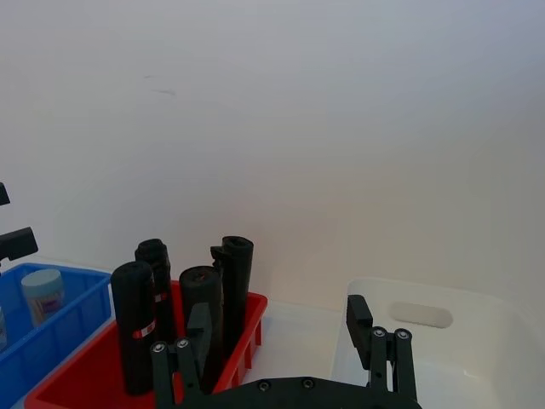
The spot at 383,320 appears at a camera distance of 458 millimetres.
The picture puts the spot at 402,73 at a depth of 429 millimetres.
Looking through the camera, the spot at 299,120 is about 489 millimetres away.
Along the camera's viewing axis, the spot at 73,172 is 641 millimetres out.
